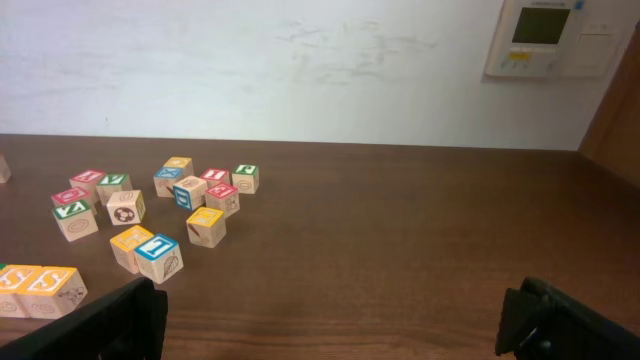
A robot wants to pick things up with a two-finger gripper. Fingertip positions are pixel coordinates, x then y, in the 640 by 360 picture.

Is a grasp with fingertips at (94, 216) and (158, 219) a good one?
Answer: No

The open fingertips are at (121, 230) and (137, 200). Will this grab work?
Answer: Yes

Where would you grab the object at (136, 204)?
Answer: [[105, 216], [152, 212]]

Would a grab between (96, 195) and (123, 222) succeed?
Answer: No

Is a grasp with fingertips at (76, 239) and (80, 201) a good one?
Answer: Yes

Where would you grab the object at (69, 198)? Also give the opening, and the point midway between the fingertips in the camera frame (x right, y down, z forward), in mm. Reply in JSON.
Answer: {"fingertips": [[48, 226], [105, 210]], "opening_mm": 57, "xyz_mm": [-282, 46, 379]}

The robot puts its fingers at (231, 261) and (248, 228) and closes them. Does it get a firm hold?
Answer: No

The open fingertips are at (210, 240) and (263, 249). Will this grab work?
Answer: No

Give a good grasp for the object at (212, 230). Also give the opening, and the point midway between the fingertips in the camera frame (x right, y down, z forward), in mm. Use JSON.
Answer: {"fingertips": [[175, 236], [239, 231]], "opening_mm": 70, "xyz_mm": [-123, 62, 366]}

